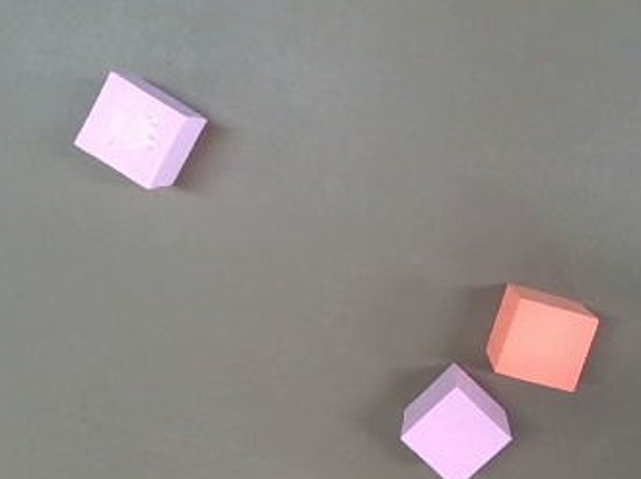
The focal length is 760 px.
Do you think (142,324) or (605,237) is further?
(142,324)

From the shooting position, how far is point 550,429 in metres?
0.610

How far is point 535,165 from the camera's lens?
586 millimetres

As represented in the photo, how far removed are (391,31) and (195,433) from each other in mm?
368

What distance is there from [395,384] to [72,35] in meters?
0.376

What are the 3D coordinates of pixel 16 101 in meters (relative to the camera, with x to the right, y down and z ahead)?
(-0.239, -0.107, 0.627)

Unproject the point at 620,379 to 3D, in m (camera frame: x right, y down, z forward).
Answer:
(0.249, 0.116, 0.598)

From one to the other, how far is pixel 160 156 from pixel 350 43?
168mm

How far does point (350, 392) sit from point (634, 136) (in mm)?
307

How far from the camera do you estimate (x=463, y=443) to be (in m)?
0.555

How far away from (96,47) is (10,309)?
227 millimetres

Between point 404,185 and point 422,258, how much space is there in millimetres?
61

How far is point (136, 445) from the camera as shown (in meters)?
0.653

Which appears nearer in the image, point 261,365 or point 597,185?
point 597,185

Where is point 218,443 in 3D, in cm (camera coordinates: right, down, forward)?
(-8.7, 17.6, 64.5)

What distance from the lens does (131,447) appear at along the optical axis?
0.654 metres

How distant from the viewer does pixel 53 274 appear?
64.2cm

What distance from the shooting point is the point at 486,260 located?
1.966ft

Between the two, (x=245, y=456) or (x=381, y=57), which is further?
(x=245, y=456)

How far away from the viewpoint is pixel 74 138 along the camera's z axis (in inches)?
24.60

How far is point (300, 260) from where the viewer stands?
2.023ft
